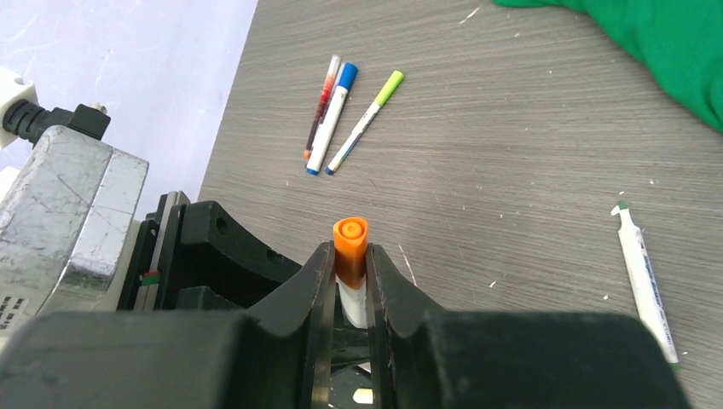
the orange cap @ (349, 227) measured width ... 1.0 cm.
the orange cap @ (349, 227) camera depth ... 12.8 cm.
